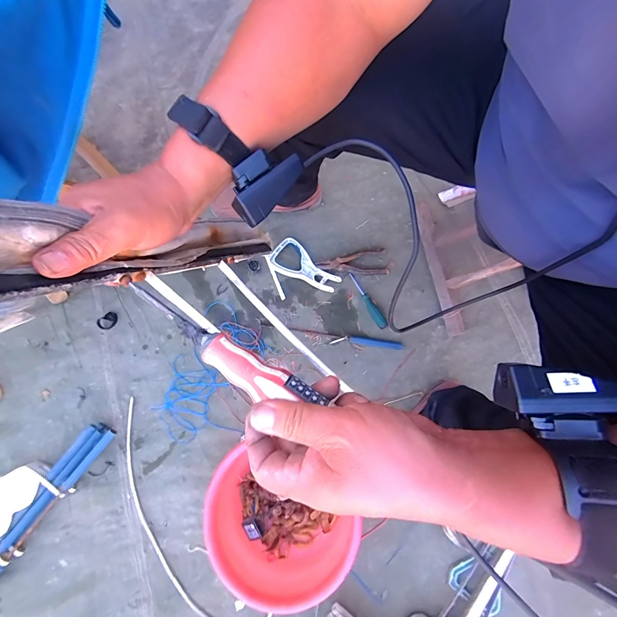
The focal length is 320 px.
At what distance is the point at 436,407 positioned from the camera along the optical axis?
1.896 ft

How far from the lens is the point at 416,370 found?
710 millimetres

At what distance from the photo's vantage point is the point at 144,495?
0.63m

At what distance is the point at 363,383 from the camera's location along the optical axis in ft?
2.30

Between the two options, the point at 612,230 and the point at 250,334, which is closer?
the point at 612,230

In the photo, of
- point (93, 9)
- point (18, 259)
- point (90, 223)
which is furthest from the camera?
point (93, 9)

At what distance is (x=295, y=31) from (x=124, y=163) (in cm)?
74.2

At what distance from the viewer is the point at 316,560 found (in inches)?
21.43

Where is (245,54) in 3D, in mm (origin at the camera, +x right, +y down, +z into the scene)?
(-48, -194, 245)

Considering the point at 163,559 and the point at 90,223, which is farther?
the point at 163,559

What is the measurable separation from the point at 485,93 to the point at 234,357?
38.2cm

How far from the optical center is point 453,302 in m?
0.72

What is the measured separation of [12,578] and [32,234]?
2.436 ft

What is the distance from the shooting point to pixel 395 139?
0.37 meters

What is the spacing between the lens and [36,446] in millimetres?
644

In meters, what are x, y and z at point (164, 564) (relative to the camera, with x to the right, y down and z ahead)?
(-0.264, 0.469, 0.588)

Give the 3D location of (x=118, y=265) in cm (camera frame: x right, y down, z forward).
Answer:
(-14.5, -3.2, 24.4)

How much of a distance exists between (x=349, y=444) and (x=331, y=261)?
1.878ft

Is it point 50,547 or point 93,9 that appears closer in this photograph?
point 93,9

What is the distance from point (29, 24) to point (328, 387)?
16.54 inches

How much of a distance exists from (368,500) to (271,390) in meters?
0.09

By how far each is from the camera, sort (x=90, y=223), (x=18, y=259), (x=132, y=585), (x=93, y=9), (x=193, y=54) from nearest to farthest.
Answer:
(x=18, y=259)
(x=90, y=223)
(x=93, y=9)
(x=132, y=585)
(x=193, y=54)

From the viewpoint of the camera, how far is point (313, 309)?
730 millimetres
